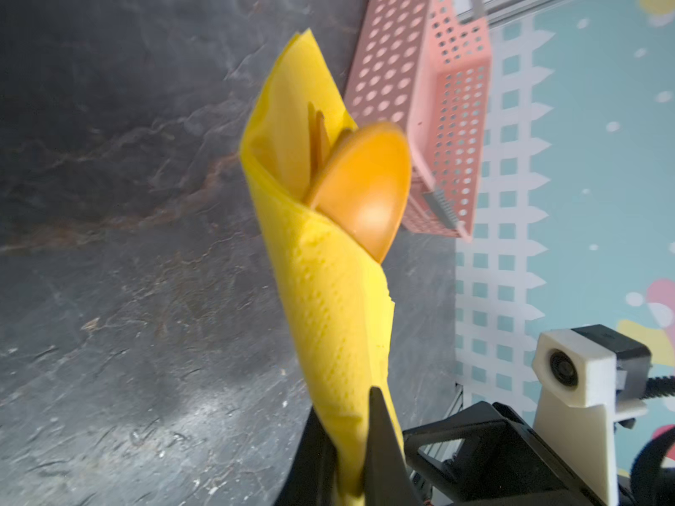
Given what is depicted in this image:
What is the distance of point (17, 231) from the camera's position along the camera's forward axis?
0.118 metres

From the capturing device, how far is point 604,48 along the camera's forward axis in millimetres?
442

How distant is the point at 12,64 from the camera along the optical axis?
11.3 centimetres

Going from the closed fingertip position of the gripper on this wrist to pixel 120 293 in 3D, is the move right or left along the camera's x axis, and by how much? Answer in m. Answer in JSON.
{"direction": "left", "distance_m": 0.110}

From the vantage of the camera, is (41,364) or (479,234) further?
(479,234)

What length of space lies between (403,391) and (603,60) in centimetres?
59.7

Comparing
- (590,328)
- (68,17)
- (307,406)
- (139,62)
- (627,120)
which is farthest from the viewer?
(627,120)

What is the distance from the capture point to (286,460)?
0.775ft

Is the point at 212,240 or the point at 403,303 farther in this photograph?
the point at 403,303

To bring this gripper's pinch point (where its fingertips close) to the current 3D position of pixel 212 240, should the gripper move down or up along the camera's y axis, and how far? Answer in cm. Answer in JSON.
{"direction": "up", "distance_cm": 5.5}

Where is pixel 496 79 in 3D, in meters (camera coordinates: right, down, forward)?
(0.318, -0.325, 0.544)

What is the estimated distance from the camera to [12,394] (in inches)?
4.71

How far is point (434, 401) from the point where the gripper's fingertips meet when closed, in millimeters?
495

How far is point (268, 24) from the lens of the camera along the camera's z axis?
0.201 metres

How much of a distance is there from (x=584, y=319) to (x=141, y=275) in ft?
2.164

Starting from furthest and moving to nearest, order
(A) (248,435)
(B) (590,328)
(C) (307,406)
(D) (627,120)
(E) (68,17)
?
(D) (627,120) > (C) (307,406) > (A) (248,435) > (B) (590,328) > (E) (68,17)

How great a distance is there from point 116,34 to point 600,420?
30.9 centimetres

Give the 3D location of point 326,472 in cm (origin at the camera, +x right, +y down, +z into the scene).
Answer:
(-0.2, 4.7, 6.6)

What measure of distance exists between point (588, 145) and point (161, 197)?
63.4cm

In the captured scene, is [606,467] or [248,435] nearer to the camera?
[606,467]

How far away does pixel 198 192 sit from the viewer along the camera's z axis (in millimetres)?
171

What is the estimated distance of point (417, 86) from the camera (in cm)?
20.9

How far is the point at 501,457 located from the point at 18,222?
291 millimetres

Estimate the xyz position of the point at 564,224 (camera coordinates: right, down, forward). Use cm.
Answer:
(41.7, -5.0, 50.3)

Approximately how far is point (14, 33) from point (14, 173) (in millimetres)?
51

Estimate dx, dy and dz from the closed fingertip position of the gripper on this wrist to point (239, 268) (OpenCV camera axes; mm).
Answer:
(-69, -39, 99)

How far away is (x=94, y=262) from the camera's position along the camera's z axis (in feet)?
0.447
